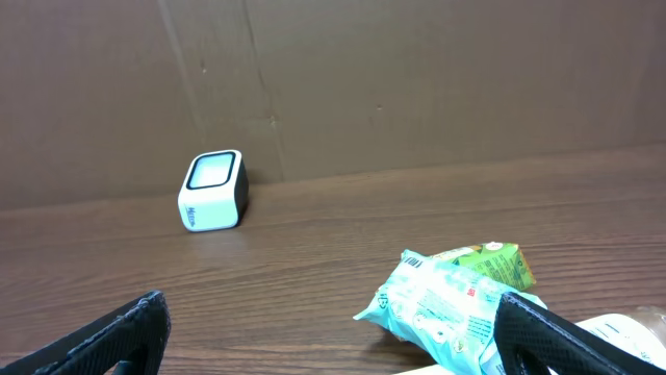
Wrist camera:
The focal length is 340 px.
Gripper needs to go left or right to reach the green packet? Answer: Confirmed: right.
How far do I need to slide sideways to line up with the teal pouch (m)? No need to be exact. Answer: Something like 0.08 m to the right.
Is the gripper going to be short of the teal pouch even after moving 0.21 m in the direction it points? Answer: no
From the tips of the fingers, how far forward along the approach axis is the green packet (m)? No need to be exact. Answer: About 0.17 m along the axis.
